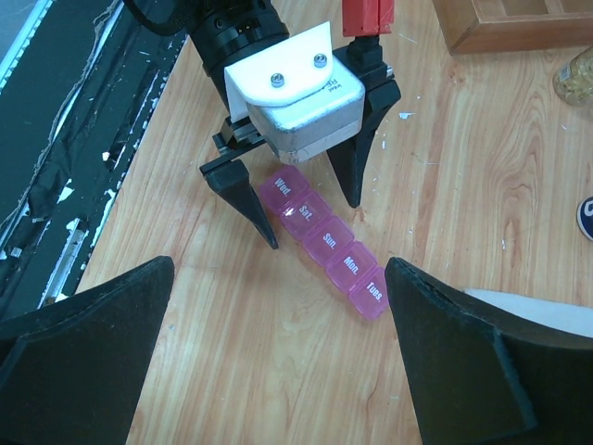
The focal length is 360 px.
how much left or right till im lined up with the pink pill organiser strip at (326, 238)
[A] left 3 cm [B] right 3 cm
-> [B] right 3 cm
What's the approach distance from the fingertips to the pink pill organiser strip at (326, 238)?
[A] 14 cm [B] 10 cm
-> [B] 10 cm
